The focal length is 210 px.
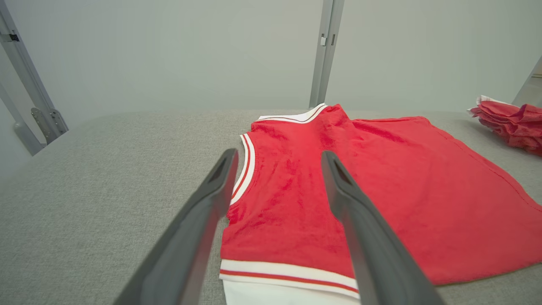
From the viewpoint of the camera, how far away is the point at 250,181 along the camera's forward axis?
0.266 meters

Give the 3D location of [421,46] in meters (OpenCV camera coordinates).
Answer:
(0.542, -0.355, 0.720)

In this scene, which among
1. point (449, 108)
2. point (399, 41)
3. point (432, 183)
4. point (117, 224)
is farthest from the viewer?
point (449, 108)

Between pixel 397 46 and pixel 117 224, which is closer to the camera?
pixel 117 224

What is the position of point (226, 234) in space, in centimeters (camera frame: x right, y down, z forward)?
(-4.2, 8.4, 19.4)

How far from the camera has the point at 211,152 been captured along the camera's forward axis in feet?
1.042

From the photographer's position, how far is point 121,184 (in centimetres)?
25.9

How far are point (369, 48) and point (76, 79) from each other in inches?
39.47

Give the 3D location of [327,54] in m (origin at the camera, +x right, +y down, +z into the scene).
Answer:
(0.197, -0.315, 0.707)

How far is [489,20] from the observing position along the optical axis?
685 mm

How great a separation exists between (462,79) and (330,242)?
1.009 metres

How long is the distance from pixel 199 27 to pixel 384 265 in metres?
0.724

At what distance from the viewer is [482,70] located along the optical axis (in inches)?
31.27

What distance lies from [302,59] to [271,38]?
0.128 metres

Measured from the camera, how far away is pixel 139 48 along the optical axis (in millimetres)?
629

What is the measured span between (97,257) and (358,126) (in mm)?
419

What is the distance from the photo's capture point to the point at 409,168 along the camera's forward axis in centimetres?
29.8

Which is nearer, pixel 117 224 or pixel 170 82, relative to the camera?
pixel 117 224

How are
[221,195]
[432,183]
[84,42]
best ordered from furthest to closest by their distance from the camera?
[84,42] > [432,183] > [221,195]

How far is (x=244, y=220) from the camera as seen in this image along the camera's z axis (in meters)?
0.205

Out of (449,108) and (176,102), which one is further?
(449,108)

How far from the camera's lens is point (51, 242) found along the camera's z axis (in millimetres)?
195

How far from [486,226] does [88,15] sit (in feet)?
3.180
